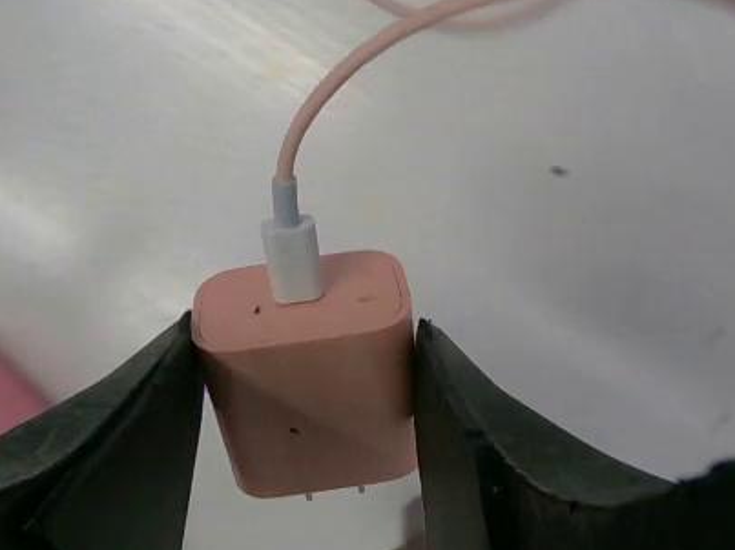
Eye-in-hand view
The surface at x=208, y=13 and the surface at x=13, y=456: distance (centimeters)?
About 24.8 cm, straight-line.
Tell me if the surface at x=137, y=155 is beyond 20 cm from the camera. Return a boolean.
True
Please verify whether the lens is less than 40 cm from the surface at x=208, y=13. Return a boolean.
True
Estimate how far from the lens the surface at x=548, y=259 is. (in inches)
About 11.5 in.
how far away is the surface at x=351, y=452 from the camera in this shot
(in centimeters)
Depth: 14.6 cm.
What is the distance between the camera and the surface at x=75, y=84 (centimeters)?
I'd say 29.8 cm.
